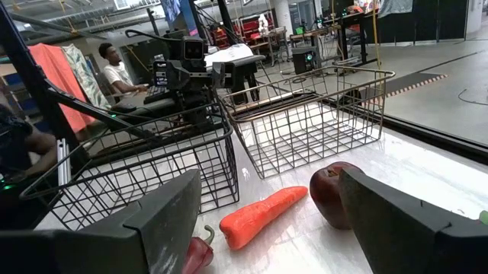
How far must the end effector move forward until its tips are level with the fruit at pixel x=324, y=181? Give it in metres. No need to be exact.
0.15 m
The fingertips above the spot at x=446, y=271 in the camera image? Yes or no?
yes
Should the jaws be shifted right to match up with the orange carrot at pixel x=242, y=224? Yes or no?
no
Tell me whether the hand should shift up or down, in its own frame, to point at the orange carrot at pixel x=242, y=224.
down
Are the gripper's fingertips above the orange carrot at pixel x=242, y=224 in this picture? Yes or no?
yes
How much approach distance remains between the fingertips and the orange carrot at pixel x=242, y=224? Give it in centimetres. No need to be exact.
15 cm
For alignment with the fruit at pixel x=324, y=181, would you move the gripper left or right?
right
